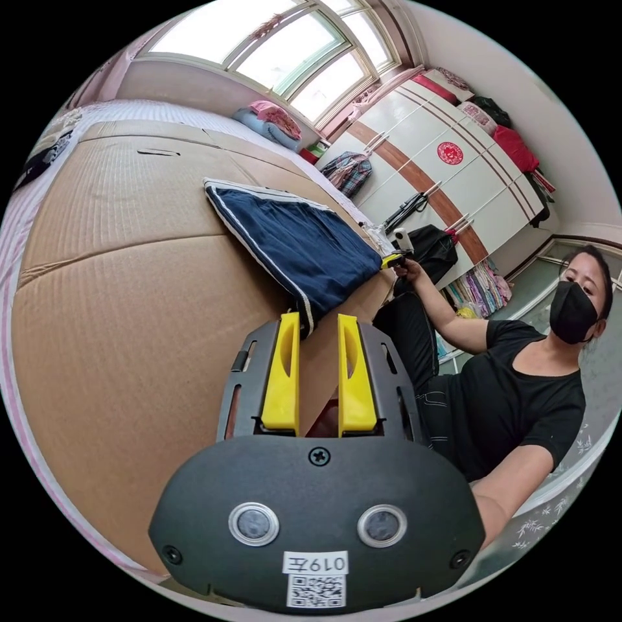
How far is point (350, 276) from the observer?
0.507 meters

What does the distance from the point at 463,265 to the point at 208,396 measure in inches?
136.40

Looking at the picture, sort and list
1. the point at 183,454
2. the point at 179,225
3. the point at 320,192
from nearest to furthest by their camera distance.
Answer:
1. the point at 183,454
2. the point at 179,225
3. the point at 320,192

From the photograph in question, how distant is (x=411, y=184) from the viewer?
2.285 metres

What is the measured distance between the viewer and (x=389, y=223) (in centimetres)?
267.7

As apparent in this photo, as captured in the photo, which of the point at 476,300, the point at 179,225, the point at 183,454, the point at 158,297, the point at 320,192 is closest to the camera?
the point at 183,454

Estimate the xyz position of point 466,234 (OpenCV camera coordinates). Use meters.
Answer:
(2.424, -1.288, 2.119)

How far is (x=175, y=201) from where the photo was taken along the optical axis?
0.269 metres

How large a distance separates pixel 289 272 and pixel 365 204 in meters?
3.285

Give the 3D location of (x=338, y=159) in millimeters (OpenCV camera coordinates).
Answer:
(444, -2818, 2545)

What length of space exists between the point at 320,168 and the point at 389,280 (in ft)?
10.786

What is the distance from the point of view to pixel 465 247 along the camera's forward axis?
7.211 feet

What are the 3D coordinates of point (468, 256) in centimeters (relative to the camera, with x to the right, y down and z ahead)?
(250.3, -95.2, 221.8)

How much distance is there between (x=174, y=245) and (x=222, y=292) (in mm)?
118

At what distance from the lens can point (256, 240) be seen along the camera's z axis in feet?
1.068

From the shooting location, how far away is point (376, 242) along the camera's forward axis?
137.6 centimetres

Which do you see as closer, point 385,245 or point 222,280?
point 222,280

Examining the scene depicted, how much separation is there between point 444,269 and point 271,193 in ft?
9.477

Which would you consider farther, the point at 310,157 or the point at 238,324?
the point at 310,157

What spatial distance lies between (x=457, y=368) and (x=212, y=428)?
3.325m

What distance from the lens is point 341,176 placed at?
2538mm

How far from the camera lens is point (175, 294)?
20.4 cm

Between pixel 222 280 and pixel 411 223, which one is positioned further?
pixel 411 223
